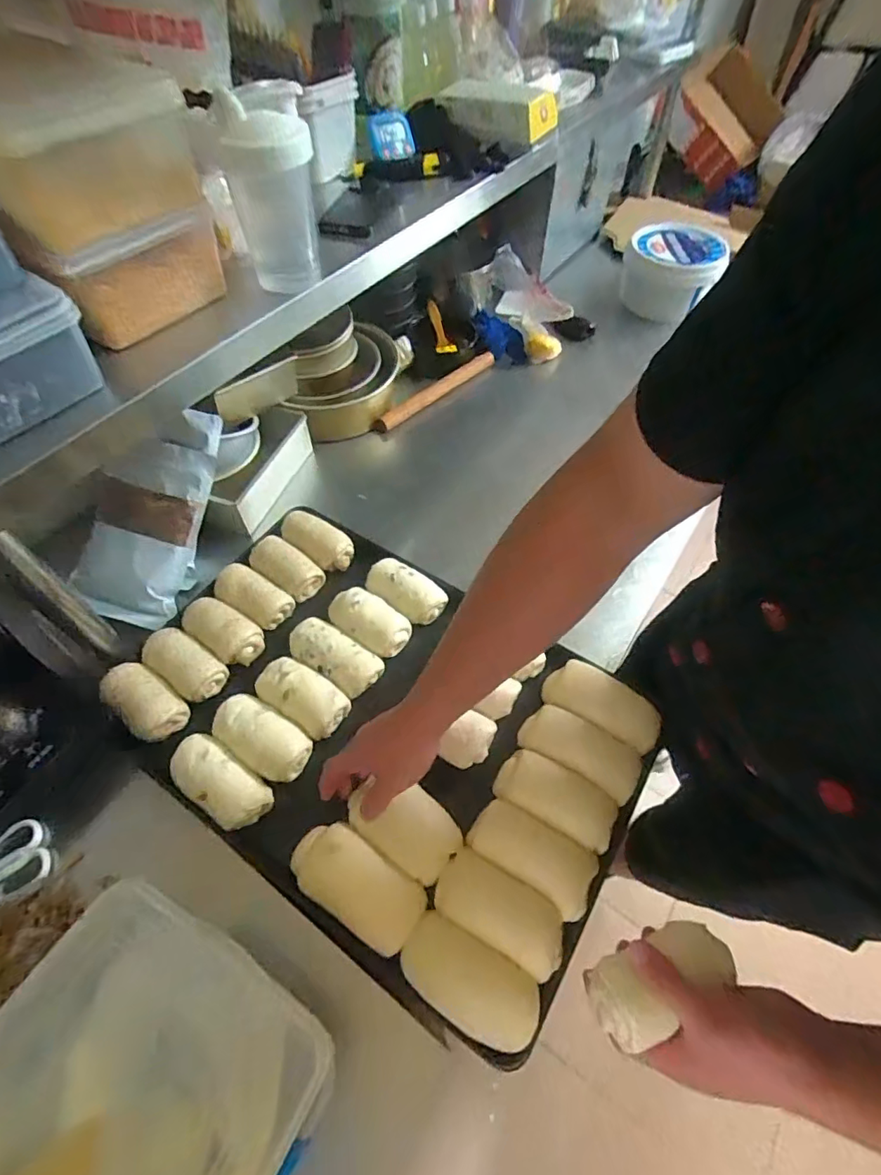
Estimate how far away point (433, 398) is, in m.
0.96
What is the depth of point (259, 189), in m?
0.50
